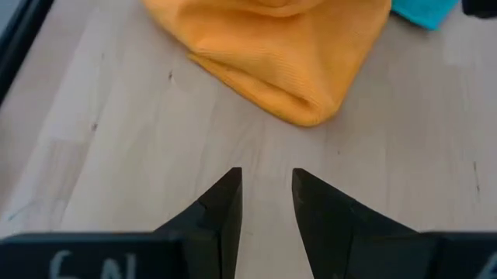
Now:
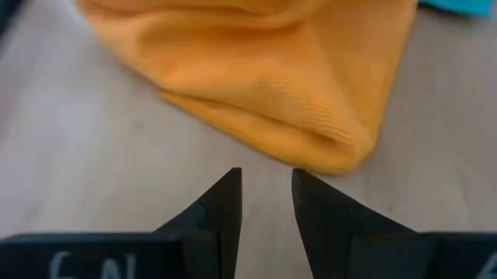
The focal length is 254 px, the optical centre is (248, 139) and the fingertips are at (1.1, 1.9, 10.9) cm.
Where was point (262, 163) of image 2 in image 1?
[258, 114]
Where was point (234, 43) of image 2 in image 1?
[248, 23]
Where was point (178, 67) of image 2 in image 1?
[204, 36]
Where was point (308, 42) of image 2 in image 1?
[303, 30]
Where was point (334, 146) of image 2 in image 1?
[308, 107]
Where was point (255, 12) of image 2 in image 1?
[266, 2]
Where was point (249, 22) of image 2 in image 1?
[261, 9]
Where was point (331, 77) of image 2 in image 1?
[315, 59]
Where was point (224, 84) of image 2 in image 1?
[238, 54]
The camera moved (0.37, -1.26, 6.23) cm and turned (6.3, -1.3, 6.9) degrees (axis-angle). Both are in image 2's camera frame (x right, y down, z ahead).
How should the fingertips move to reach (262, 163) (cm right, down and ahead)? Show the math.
Same point in image 1: (258, 114)
Lens distortion: small
Without the rotation = (258, 114) rotated by (-6.3, 1.3, -6.9) degrees = (262, 141)
Shift in y = 141 - 163 = -22 px
Pixels from centre = 141 - 139 = 2 px
Depth = (focal length * move down - pixels from centre * move ahead) / shift = (254 * (-1.26) - 2 * 6.23) / (-22) = (-320.04 - 12.46) / (-22) = -332.5 / (-22) = 15.1 cm
Right of the camera = (x - centre x) * depth / focal length = (262 - 248) * 15.1 / 254 = 0.8 cm
Down from the camera = (y - centre y) * depth / focal length = (163 - 139) * 15.1 / 254 = 1.4 cm
From the fingertips = (right, down, depth) - fingertips = (0.8, 1.4, 15.1) - (1.1, 1.9, 10.9) = (-0.3, -0.5, 4.2) cm
Between the fingers? no
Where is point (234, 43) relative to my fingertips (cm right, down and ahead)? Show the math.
Same point in image 1: (248, 23)
Lens distortion: small
Without the rotation = (248, 23) rotated by (-6.3, 1.3, -6.9) degrees = (242, 56)
Shift in y = 56 - 43 = 13 px
Pixels from centre = 56 - 139 = -83 px
Depth = (focal length * move down - pixels from centre * move ahead) / shift = (254 * (-1.26) - (-83) * 6.23) / 13 = (-320.04 - (-517.09)) / 13 = 197.05 / 13 = 15.2 cm
Right of the camera = (x - centre x) * depth / focal length = (234 - 248) * 15.2 / 254 = -0.8 cm
Down from the camera = (y - centre y) * depth / focal length = (43 - 139) * 15.2 / 254 = -5.7 cm
From the fingertips = (right, down, depth) - fingertips = (-0.8, -5.7, 15.2) - (1.1, 1.9, 10.9) = (-1.9, -7.6, 4.3) cm
Between the fingers? no
